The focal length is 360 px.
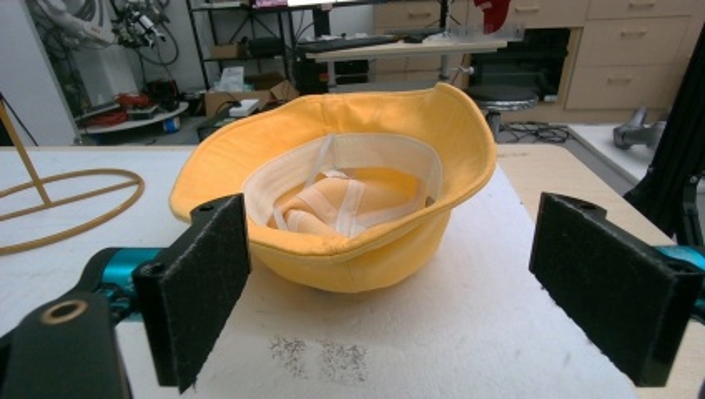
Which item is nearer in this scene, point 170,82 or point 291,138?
point 291,138

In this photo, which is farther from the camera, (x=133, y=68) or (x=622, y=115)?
(x=133, y=68)

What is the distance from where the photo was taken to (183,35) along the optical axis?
10.110ft

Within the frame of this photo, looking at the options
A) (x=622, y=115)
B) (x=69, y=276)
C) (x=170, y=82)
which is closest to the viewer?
(x=69, y=276)

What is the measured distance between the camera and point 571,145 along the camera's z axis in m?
2.19

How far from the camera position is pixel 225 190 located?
25.5cm

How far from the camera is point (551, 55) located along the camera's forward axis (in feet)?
7.99

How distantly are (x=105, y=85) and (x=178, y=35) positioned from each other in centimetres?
78.6

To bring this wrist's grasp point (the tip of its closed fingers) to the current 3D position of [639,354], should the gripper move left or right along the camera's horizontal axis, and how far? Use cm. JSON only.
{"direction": "right", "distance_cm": 4.6}

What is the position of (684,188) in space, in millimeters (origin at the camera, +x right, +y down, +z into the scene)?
(889, -28, 963)

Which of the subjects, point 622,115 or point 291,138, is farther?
point 622,115

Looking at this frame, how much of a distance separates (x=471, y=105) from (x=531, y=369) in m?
0.14

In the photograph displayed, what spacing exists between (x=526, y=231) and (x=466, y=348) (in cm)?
12.5

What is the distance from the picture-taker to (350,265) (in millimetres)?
170

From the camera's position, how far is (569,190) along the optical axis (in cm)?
36.8

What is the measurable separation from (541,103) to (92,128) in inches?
122.65

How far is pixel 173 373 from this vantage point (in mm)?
66

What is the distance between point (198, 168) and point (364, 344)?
16.2 centimetres

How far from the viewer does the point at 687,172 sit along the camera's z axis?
945 mm

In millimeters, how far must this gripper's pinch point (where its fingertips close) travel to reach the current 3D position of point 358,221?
176

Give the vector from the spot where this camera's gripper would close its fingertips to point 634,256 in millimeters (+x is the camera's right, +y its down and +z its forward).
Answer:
(45, 4, -44)

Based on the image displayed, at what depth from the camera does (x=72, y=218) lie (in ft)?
1.05

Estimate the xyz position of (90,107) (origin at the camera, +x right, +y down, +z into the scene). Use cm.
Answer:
(-191.8, -67.2, 262.6)

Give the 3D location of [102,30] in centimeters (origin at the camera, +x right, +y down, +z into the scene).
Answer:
(-170.6, -114.7, 244.3)

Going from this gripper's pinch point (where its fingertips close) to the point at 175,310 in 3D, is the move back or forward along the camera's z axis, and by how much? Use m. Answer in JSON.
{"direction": "back", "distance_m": 0.048}

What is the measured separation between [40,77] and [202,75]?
134.8 centimetres

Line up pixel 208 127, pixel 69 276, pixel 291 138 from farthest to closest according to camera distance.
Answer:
1. pixel 208 127
2. pixel 291 138
3. pixel 69 276
